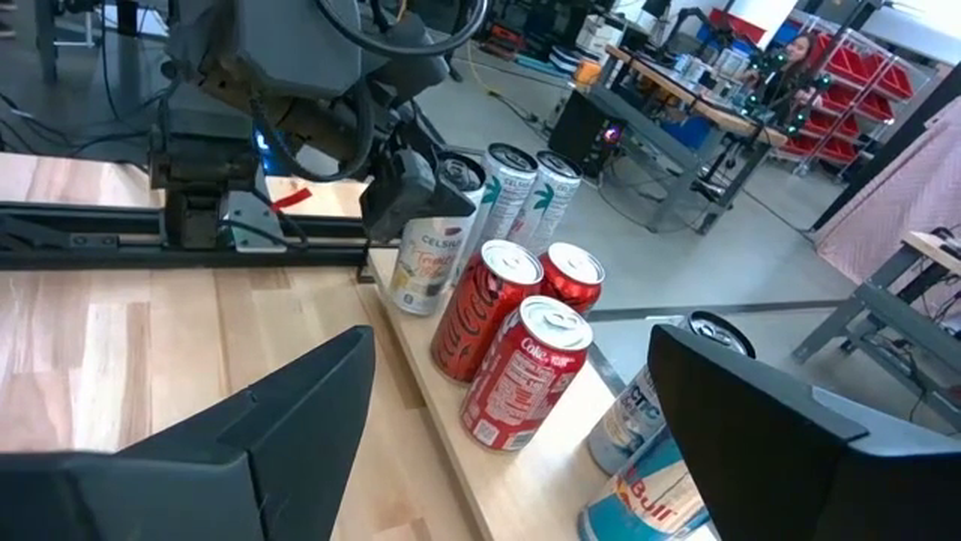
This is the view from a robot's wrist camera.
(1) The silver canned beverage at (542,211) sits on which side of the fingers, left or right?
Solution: Right
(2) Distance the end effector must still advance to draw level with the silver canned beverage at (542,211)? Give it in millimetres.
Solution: 409 millimetres
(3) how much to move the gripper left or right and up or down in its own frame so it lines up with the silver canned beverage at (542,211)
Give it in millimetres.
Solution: Right: 58 millimetres / down: 73 millimetres
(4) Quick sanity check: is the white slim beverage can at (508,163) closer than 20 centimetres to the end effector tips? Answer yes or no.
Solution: No
